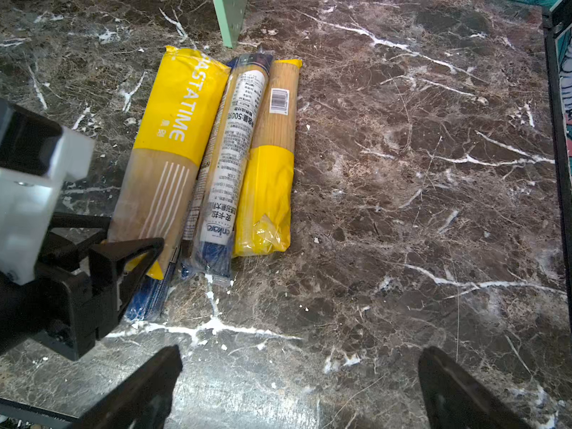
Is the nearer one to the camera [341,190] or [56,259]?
[56,259]

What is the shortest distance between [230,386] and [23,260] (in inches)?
8.26

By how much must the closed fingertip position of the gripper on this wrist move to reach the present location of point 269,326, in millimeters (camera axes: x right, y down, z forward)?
(-23, 70, 186)

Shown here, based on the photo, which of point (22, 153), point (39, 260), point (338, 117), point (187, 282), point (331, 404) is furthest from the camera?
point (338, 117)

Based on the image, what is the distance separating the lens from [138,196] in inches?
10.24

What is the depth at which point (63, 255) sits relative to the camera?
0.171 metres

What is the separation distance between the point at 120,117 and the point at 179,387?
34.4 centimetres

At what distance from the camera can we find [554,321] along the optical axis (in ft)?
0.886

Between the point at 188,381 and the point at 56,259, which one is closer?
the point at 56,259

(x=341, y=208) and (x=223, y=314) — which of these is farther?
(x=341, y=208)

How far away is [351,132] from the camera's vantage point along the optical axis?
1.150ft

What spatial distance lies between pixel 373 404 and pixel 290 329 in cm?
11.6

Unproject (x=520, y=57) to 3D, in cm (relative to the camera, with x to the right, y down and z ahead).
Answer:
(38.7, -24.2, 38.4)

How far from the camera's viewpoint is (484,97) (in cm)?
36.4

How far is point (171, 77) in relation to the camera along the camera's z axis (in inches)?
12.07

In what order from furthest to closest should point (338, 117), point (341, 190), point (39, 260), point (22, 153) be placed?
point (338, 117) → point (341, 190) → point (39, 260) → point (22, 153)

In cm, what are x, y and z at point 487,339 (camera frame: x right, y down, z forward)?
(23.7, 13.7, 26.7)

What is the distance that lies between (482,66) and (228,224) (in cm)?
46.0

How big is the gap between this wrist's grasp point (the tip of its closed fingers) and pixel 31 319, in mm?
174

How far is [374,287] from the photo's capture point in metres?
0.288

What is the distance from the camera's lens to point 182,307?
0.288 metres

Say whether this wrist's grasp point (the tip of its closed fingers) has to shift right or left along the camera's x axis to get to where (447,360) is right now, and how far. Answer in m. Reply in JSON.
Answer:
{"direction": "right", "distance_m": 0.047}

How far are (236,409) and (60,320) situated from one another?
18.6 centimetres

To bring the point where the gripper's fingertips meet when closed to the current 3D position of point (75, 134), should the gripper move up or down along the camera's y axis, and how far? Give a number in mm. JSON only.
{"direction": "up", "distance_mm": 98}

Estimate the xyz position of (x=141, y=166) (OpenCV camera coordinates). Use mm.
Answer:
(-156, -49, 273)

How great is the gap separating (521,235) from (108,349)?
0.522 m

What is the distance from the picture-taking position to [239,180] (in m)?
0.287
